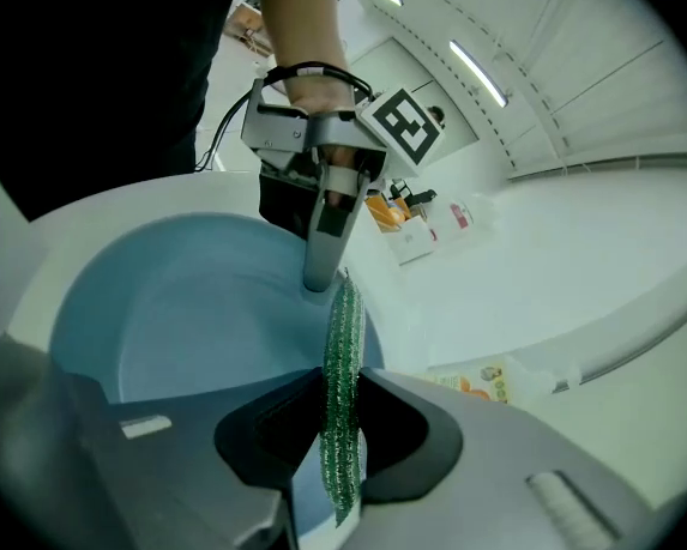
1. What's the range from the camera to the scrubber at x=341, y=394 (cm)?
8.6 cm.
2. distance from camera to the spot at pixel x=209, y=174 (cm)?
16.6 cm.
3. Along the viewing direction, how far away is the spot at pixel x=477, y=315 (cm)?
42.6 cm.
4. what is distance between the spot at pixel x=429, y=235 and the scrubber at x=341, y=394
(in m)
1.337 m.
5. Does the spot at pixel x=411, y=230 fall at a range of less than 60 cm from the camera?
No.
